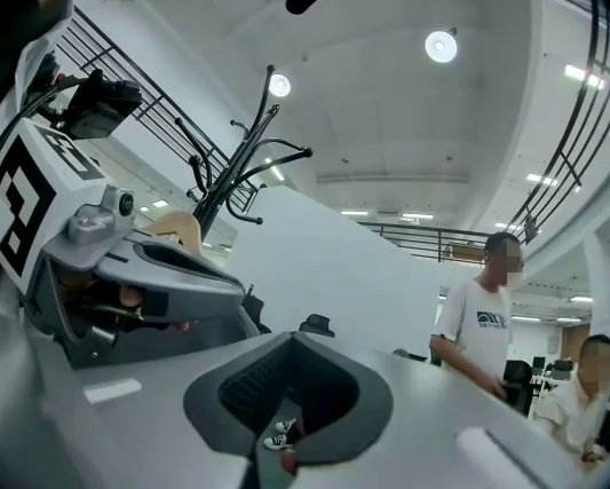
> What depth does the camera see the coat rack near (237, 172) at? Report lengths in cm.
42.3 cm
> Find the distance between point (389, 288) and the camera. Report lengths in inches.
82.2 in
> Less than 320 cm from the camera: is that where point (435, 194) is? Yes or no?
No
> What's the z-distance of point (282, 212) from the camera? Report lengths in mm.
3453 mm
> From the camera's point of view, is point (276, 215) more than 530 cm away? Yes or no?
No
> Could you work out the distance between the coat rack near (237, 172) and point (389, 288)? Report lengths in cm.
223.1 cm
